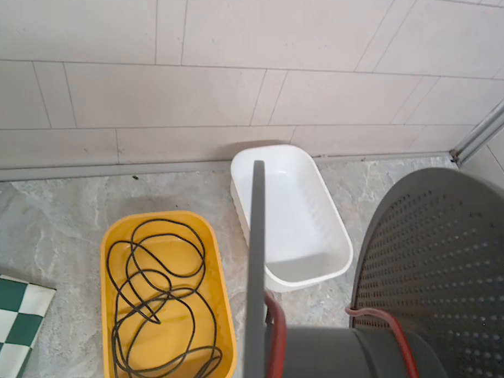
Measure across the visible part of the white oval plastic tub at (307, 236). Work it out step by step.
True size ≈ 24.4 cm
Edges: (259, 147), (316, 282)
Size in the image = √((316 - 259)² + (282 - 147)²) = 147 px
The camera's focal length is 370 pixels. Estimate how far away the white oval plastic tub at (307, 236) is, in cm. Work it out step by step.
Depth = focal length · true size / size in the image = 370 · 24.4 / 147 = 61.4 cm
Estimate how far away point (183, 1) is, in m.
0.466
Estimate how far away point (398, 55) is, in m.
0.620
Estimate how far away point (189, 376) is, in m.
0.505
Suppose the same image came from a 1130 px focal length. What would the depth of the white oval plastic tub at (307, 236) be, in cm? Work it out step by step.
Depth = focal length · true size / size in the image = 1130 · 24.4 / 147 = 187.6 cm
